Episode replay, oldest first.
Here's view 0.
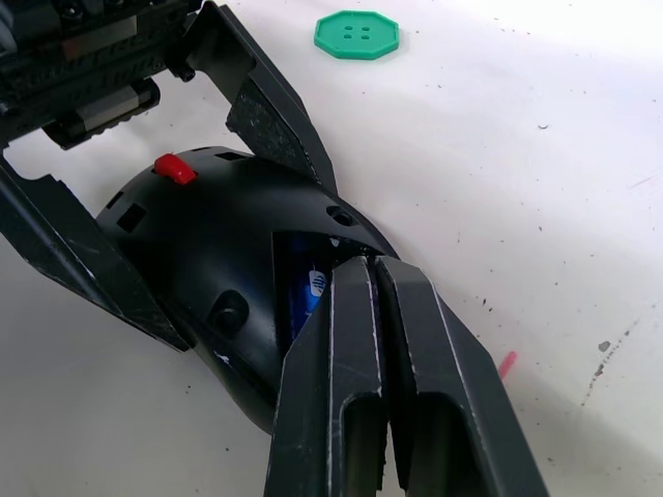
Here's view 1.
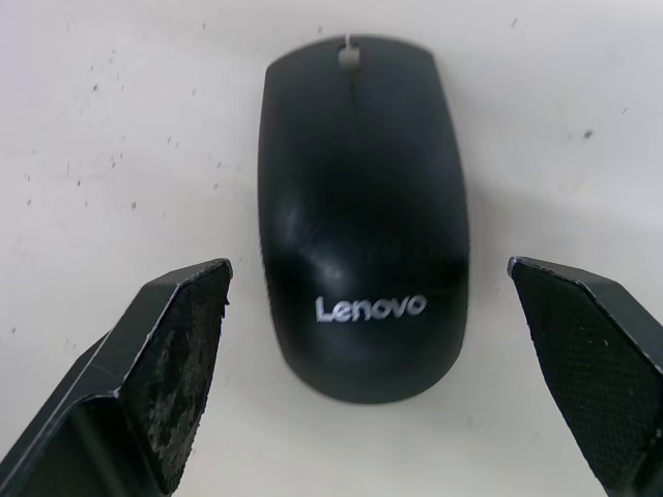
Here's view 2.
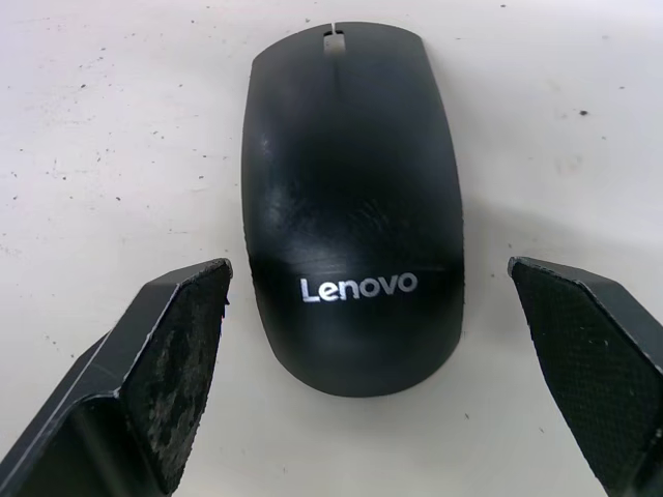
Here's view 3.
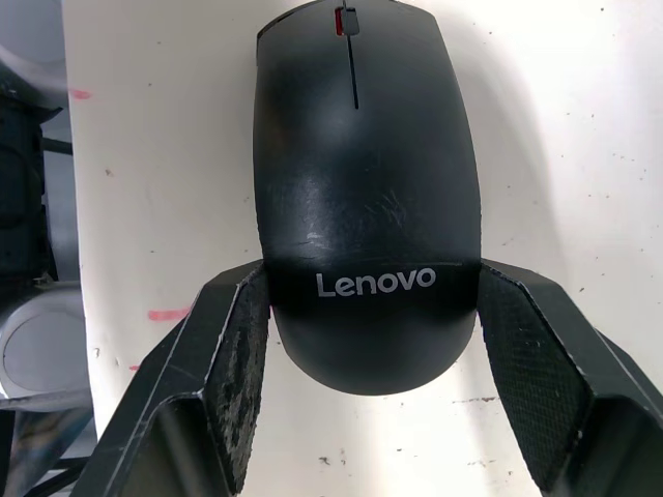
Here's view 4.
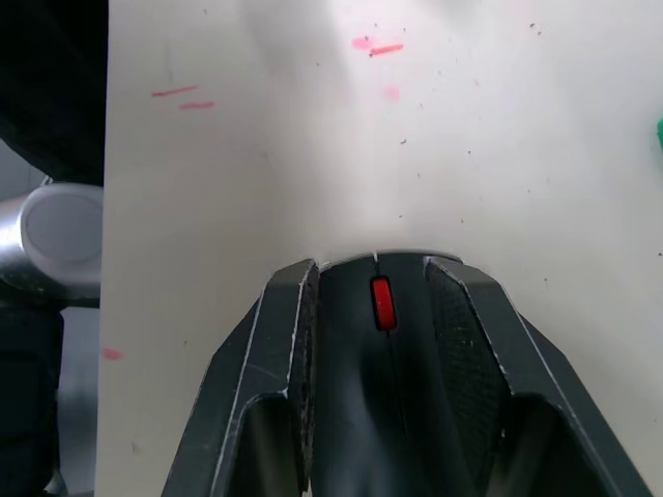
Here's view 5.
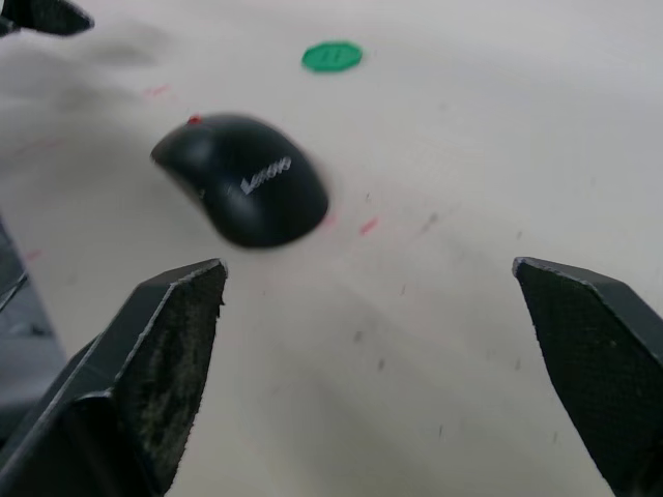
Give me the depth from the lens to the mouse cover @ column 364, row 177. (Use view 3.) about 8.8 centimeters
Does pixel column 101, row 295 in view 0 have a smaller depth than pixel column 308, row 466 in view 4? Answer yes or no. no
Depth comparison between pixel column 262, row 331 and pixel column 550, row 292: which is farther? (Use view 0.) pixel column 550, row 292
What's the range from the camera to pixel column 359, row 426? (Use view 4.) about 10.2 centimeters
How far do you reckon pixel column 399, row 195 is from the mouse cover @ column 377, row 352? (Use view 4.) about 6.6 centimeters
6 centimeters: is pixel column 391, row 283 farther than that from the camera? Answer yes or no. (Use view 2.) yes
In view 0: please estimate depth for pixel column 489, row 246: about 14.0 centimeters
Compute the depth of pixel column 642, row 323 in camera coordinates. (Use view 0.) about 12.1 centimeters
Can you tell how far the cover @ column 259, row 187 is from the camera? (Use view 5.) about 18.8 centimeters
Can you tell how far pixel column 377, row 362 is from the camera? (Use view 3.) about 8.8 centimeters
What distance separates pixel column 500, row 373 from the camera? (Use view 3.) about 8.1 centimeters
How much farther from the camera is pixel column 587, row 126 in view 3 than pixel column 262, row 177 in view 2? 3.0 centimeters
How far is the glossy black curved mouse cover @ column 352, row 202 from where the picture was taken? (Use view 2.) about 9.5 centimeters
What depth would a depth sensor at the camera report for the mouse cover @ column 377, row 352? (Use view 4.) about 10.7 centimeters
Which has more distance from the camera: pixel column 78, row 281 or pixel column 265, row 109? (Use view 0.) pixel column 265, row 109
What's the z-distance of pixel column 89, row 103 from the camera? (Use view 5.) about 30.3 centimeters
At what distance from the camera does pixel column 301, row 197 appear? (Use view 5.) about 19.0 centimeters
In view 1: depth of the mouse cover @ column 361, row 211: about 10.0 centimeters
